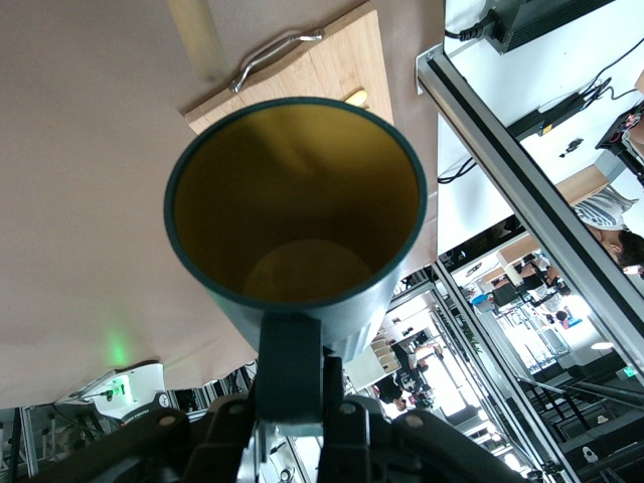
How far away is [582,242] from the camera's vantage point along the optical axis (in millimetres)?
422

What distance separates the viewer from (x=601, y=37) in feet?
2.35

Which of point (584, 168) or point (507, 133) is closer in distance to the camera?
point (507, 133)

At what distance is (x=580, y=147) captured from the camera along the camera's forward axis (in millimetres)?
1258

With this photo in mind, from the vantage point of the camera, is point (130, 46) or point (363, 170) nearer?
point (363, 170)

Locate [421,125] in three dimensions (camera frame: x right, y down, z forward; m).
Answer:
(0.167, -0.211, 0.680)

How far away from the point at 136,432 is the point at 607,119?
1.42 m

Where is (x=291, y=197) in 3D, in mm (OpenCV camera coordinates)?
(-15, -21, 175)

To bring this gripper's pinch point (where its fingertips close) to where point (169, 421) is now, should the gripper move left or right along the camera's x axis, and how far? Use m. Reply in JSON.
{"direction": "left", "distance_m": 0.033}

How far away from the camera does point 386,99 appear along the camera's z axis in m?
0.55

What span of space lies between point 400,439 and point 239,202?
0.344 ft

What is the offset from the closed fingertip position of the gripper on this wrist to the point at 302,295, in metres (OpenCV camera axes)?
(-0.001, -0.038, 0.030)

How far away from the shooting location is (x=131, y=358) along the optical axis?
1.03 meters

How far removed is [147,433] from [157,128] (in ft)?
1.32

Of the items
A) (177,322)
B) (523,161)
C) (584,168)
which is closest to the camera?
(523,161)

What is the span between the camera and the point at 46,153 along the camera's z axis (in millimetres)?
398

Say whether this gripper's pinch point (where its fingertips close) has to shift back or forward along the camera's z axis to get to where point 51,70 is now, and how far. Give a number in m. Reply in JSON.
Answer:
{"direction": "forward", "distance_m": 0.169}

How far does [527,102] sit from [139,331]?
39.17 inches

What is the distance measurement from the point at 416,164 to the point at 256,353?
165.3 centimetres

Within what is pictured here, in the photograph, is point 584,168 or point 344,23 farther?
point 584,168

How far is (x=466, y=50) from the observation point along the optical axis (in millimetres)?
572

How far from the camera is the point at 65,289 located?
620mm

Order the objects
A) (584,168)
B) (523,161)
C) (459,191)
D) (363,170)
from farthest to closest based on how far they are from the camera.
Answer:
1. (584,168)
2. (459,191)
3. (523,161)
4. (363,170)

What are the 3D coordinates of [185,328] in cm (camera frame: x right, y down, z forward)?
(-36.5, 21.6, 101.8)

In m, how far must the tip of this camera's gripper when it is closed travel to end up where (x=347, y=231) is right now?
0.08

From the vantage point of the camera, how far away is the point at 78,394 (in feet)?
3.52

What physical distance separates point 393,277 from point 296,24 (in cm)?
37.6
